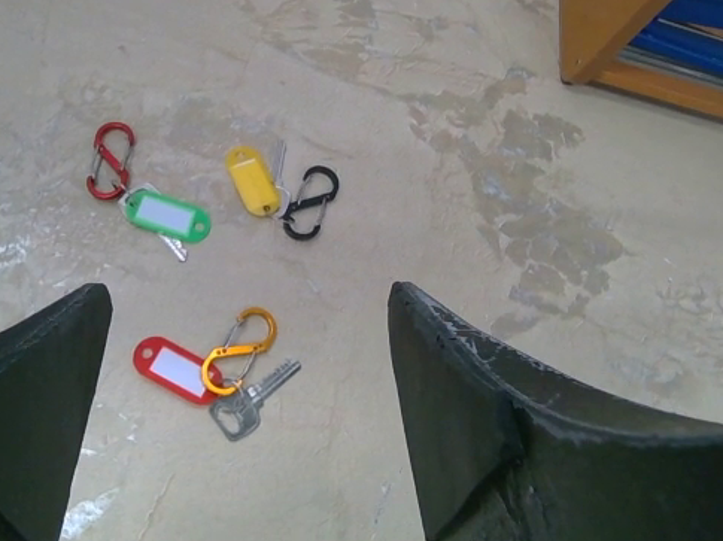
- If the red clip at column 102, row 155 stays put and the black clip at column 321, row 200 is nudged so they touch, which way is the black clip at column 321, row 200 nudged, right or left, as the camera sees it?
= left
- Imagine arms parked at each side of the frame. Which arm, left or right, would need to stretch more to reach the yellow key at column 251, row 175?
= right
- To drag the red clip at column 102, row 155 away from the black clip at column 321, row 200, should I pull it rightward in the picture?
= no
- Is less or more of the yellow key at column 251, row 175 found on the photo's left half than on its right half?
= more
